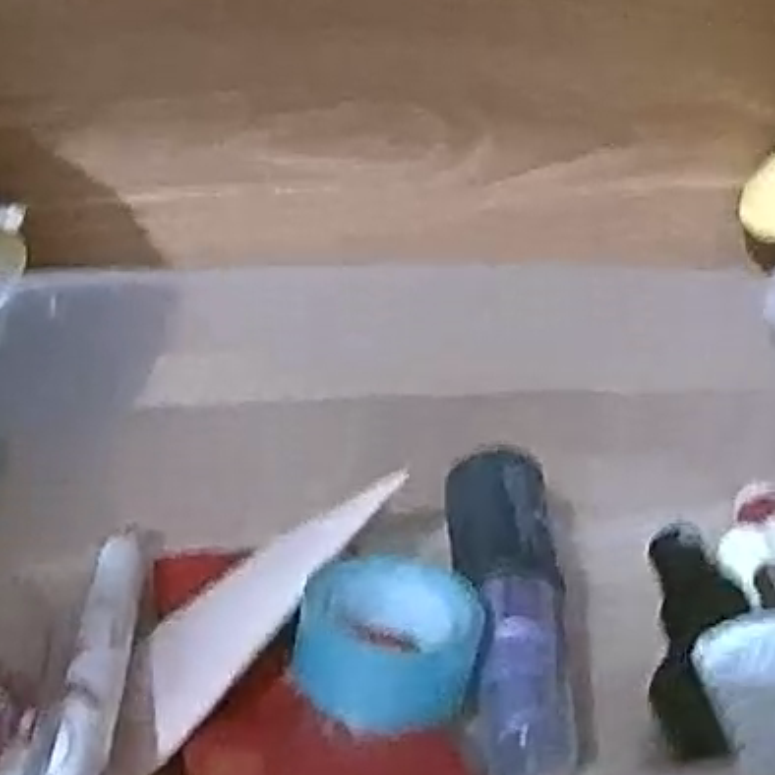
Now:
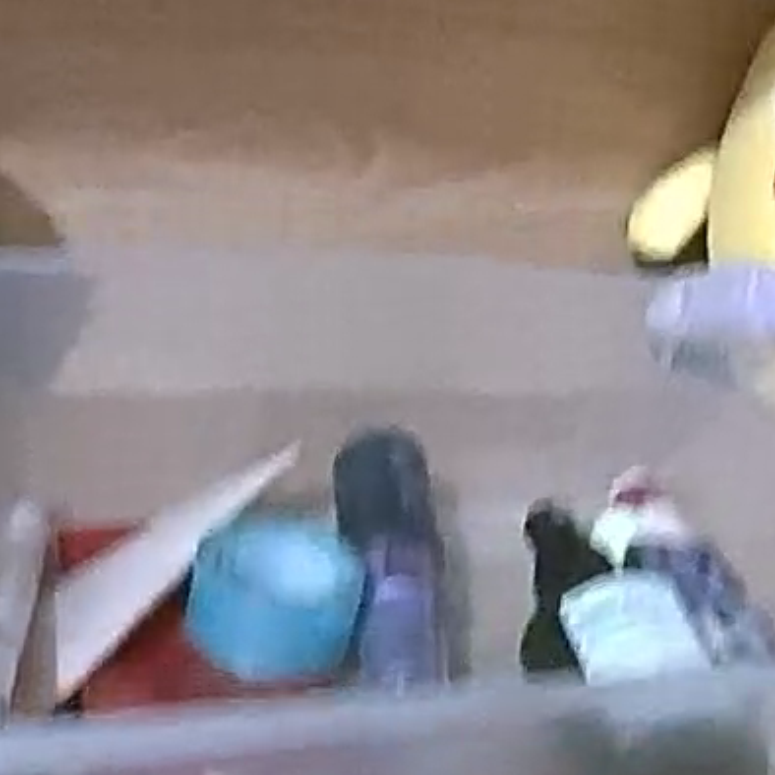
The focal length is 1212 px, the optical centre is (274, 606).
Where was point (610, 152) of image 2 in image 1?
[719, 127]
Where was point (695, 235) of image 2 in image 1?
out of view
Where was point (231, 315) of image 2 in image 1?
[332, 329]
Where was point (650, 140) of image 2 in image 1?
[760, 114]
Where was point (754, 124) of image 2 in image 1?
out of view
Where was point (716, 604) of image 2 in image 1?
out of view
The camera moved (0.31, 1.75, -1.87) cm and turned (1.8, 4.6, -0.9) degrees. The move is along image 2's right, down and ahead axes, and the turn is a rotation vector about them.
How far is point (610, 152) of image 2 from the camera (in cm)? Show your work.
Same point in image 1: (719, 127)
Lens distortion: too large to triangulate
Depth by eye ≈ 45.0 cm
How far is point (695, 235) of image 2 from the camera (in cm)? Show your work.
Same point in image 1: out of view, so can't triangulate
Depth by eye ≈ 46.1 cm
